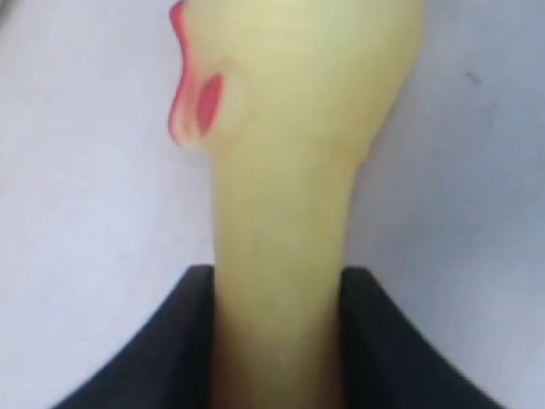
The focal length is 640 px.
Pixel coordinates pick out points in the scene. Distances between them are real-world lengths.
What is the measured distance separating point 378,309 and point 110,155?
0.276ft

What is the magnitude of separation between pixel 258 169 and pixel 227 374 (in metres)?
0.032

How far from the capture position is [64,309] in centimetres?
15.8

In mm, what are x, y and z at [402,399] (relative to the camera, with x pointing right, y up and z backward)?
(15, -22, -78)

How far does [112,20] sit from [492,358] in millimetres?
117

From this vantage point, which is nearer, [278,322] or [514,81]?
[278,322]

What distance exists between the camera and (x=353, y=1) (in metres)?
0.097

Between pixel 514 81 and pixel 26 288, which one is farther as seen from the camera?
pixel 26 288

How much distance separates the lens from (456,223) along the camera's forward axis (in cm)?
13.9

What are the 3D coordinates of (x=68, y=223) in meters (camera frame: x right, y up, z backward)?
(-0.050, -0.004, -0.158)

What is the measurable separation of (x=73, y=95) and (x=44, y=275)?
4.4cm

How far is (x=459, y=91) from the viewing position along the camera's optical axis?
139 mm

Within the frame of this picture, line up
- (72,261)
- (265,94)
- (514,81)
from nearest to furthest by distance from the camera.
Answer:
1. (265,94)
2. (514,81)
3. (72,261)

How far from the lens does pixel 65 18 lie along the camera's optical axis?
0.525ft

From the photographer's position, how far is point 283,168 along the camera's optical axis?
9.9cm

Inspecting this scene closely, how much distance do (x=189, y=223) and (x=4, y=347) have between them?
54 millimetres

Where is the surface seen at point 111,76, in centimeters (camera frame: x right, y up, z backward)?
(-4.0, 3.2, -15.7)

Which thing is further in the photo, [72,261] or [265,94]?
[72,261]

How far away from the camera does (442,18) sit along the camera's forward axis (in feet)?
0.460

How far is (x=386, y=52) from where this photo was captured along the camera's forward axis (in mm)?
101

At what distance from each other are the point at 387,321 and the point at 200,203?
67 mm

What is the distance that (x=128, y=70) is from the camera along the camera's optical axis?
0.513 ft

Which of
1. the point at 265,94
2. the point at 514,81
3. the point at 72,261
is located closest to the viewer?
the point at 265,94
